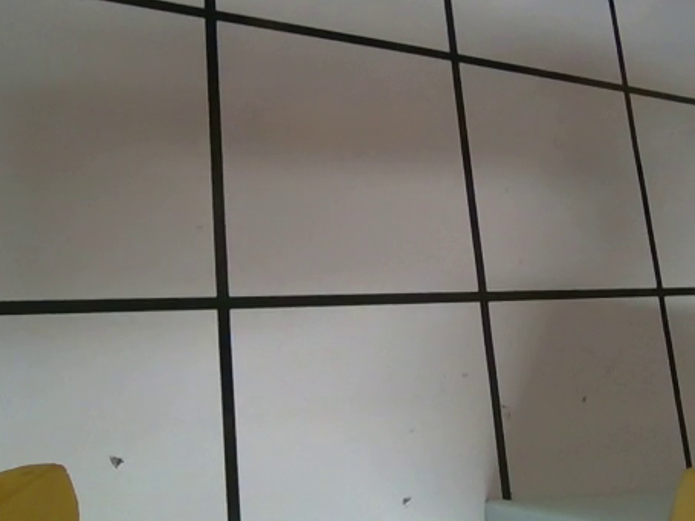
Q: depth check: pixel 367,457 vs pixel 654,124, which is farther
A: Pixel 654,124 is further.
Q: How much distance separates the camera from pixel 12,413 in meters?
A: Depth: 0.162 m.
Q: So how much further back is pixel 306,153 than pixel 38,51, then in meters?
A: 0.029 m more distance.
